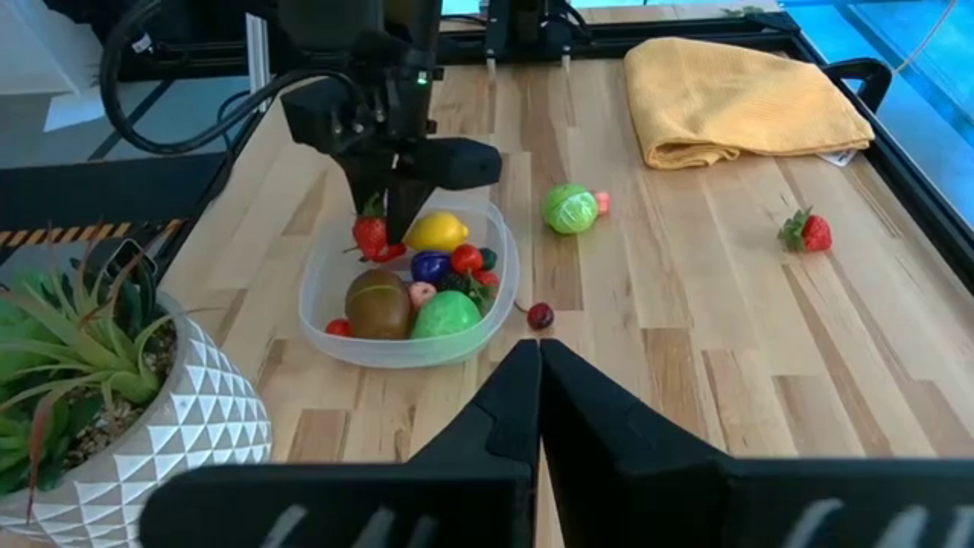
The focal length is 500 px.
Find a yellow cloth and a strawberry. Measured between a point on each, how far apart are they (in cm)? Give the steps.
Yellow cloth: pixel (725, 99), depth ≈ 54.5 cm
Strawberry: pixel (802, 235), depth ≈ 43.3 cm
Gap across the image ≈ 16.1 cm
Depth gap = 54.5 − 43.3 = 11.2 cm
Total distance = √(gap across the image² + depth gap²) = √(16.1² + 11.2²) = 19.6 cm
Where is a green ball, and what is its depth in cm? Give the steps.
Location: (569, 203)
Edge pixels: (544, 209), (597, 209)
Size in pixels = 597 − 544 = 53 px
Physical size ≈ 4.9 cm
Distance = focal length × physical size ÷ size in pixels = 500 × 4.9 ÷ 53 = 46.2 cm
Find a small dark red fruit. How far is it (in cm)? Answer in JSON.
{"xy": [539, 314], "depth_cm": 40.1}
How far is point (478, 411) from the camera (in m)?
0.071
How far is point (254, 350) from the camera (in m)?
0.406
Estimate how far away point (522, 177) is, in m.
0.535
